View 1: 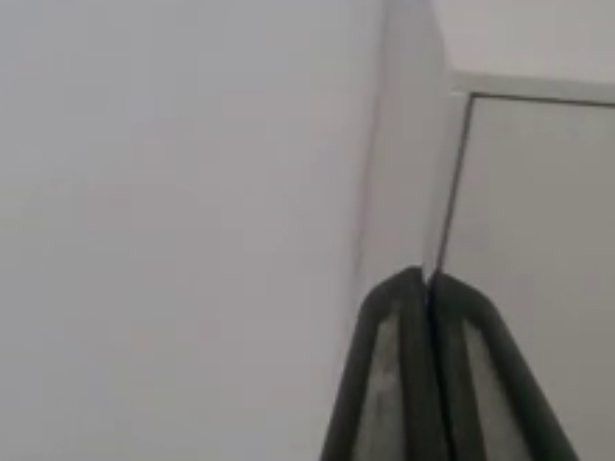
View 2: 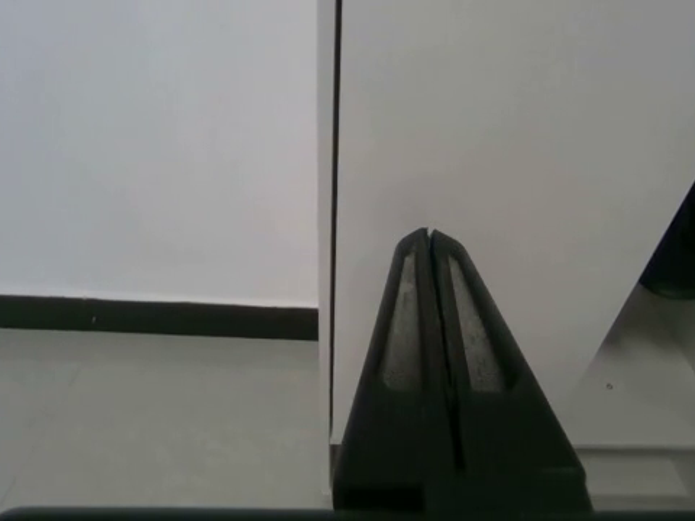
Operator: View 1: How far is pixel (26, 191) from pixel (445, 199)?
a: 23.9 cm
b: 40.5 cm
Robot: b
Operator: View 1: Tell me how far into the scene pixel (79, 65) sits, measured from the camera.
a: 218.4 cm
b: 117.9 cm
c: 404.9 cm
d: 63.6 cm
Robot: d
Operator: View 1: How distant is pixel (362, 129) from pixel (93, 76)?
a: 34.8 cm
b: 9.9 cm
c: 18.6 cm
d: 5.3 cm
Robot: c
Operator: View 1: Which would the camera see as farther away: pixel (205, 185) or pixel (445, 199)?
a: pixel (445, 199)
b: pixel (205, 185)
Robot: b
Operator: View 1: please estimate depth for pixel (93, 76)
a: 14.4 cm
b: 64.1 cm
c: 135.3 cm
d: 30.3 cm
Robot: b
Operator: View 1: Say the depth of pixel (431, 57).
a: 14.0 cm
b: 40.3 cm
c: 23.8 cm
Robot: b
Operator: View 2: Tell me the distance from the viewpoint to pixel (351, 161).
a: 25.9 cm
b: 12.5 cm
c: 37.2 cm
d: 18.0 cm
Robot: a
